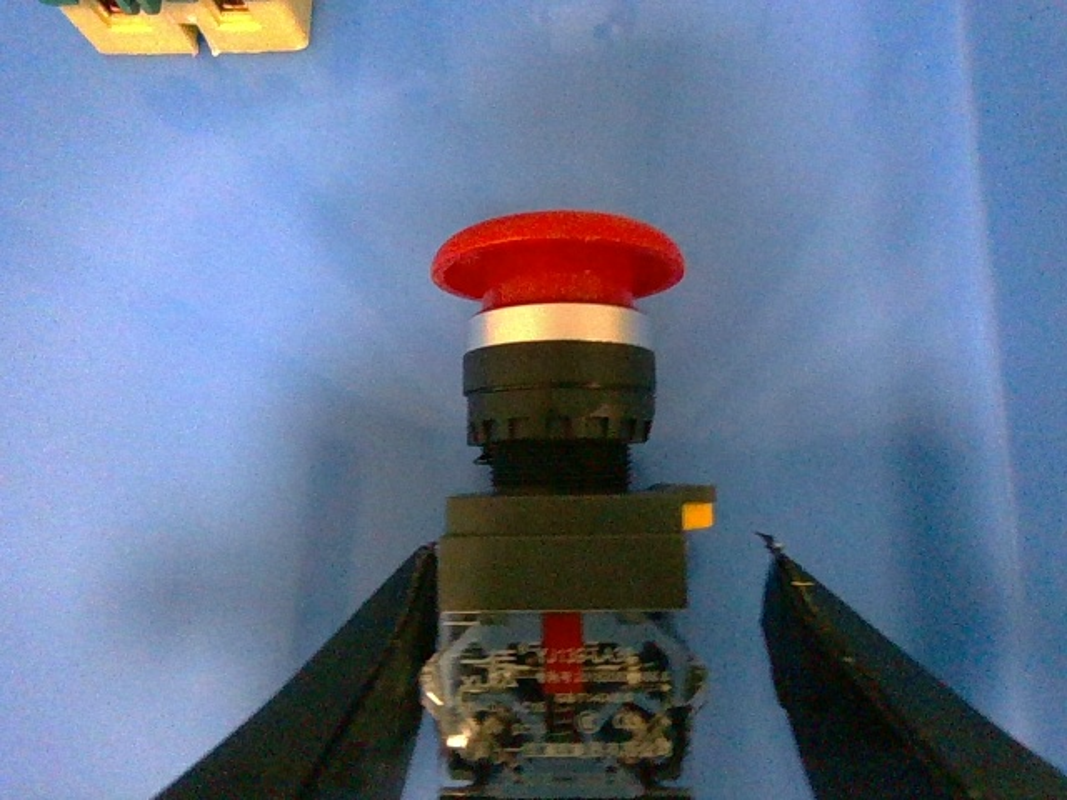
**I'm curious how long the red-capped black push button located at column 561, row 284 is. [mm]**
33 millimeters

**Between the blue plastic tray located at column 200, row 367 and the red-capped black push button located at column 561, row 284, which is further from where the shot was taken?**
the blue plastic tray

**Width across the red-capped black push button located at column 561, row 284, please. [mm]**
12 millimeters

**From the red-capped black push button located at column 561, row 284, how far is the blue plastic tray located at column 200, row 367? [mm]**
76 millimeters

